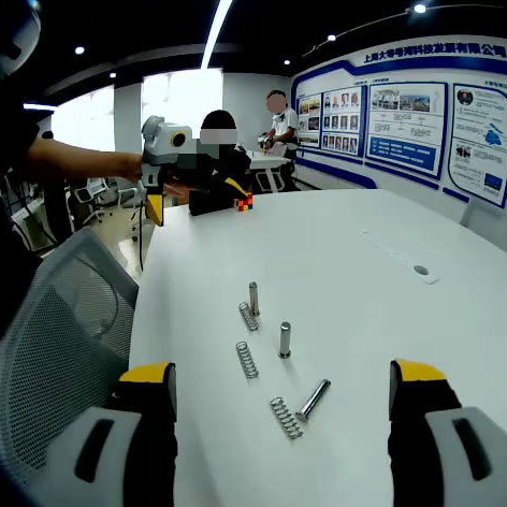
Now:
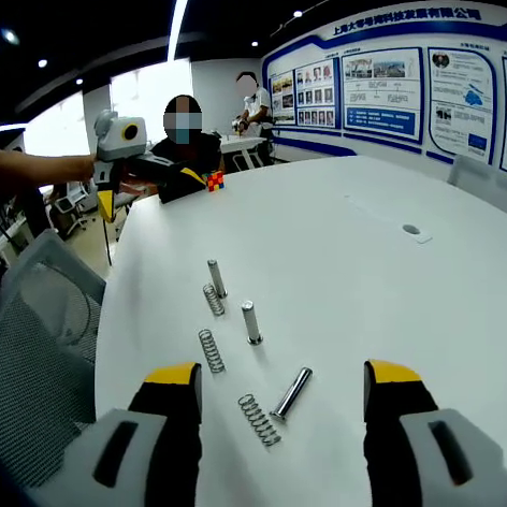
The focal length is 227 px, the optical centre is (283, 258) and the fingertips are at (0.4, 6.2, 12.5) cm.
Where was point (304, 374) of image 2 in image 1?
[324, 384]
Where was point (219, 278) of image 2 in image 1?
[256, 299]
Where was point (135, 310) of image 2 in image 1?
[167, 317]
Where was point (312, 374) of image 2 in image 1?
[331, 385]
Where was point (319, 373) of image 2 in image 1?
[336, 384]
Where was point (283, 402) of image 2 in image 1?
[305, 405]
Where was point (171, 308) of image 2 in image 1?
[206, 319]
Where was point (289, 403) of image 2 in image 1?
[311, 406]
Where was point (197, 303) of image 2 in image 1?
[231, 317]
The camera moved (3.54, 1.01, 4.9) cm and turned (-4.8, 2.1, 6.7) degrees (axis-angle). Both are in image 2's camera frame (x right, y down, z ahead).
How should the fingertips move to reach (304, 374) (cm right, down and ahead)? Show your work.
Same point in image 1: (324, 384)
Lens distortion: too large to triangulate
Depth ≈ 19.4 cm
Right of the camera ≈ 2.0 cm
Down from the camera ≈ 10.9 cm
From the fingertips = (right, down, depth) - fingertips = (2.0, 10.9, 19.4) - (0.4, 6.2, 12.5) = (1.6, 4.7, 6.9) cm
Between the fingers? no
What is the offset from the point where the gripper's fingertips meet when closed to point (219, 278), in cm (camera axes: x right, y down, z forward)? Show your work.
Same point in image 1: (256, 299)
Lens distortion: small
With the camera's turn undone = (256, 299) rotated by (4.8, -2.1, -6.7) degrees = (252, 283)
Parallax in x = 252 - 219 = 33 px
Pixels from centre = 252 - 283 = -31 px
Depth = (focal length · move right - pixels from centre · move ahead) / parallax = (227 · 3.54 - (-31) · 4.9) / 33 = (803.58 - (-151.9)) / 33 = 955.48 / 33 = 29.0 cm
Right of the camera ≈ -8.4 cm
Down from the camera ≈ 2.7 cm
From the fingertips = (right, down, depth) - fingertips = (-8.4, 2.7, 29.0) - (0.4, 6.2, 12.5) = (-8.8, -3.5, 16.5) cm
Between the fingers? no
